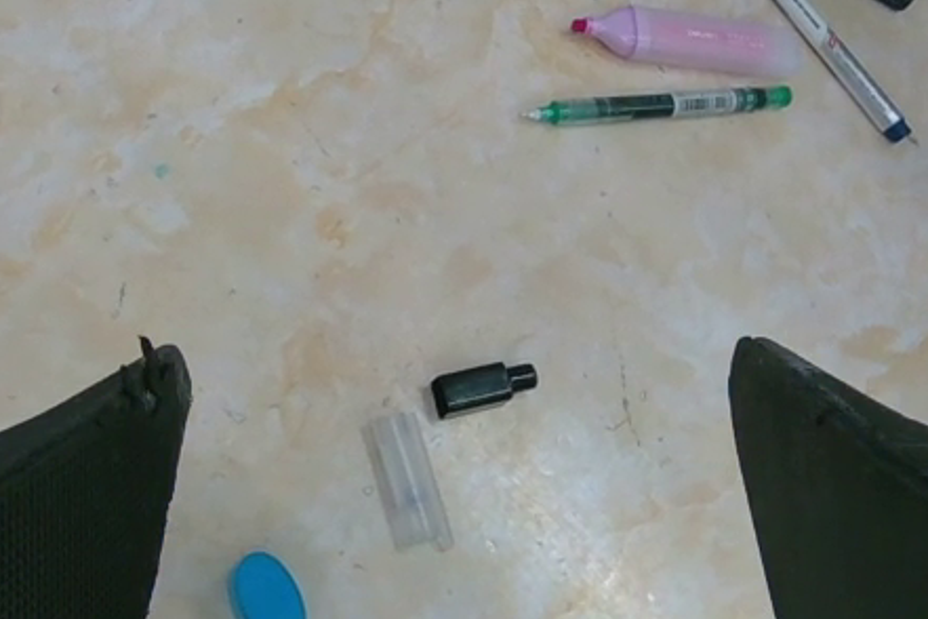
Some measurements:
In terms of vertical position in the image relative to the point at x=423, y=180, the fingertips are further down.
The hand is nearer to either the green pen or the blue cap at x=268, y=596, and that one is the blue cap.
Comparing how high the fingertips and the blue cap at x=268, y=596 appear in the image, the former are higher.
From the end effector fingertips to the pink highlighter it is 254 millimetres.
